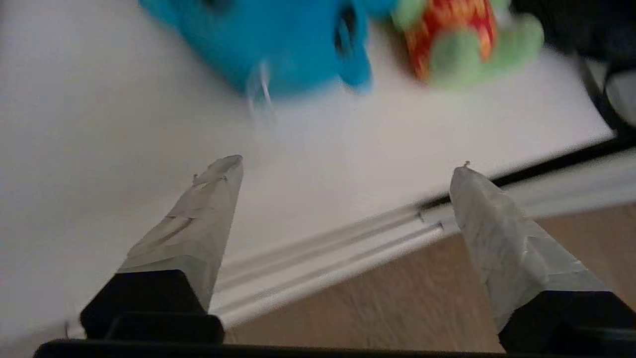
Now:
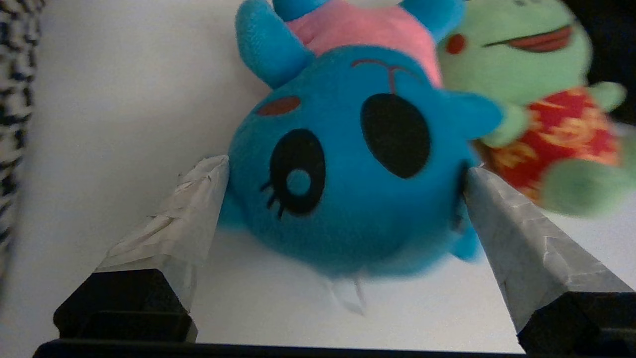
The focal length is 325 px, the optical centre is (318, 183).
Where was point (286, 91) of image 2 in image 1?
out of view
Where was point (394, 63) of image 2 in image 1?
out of view
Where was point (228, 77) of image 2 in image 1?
out of view
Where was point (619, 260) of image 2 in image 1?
[480, 137]
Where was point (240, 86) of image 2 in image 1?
out of view
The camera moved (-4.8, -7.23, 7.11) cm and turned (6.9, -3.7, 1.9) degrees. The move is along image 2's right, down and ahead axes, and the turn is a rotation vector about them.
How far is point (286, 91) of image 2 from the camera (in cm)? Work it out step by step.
Same point in image 1: out of view, so can't triangulate
Depth by eye ≈ 13.7 cm
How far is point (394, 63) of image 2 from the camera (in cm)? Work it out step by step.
Same point in image 1: out of view, so can't triangulate
Depth by eye ≈ 13.7 cm
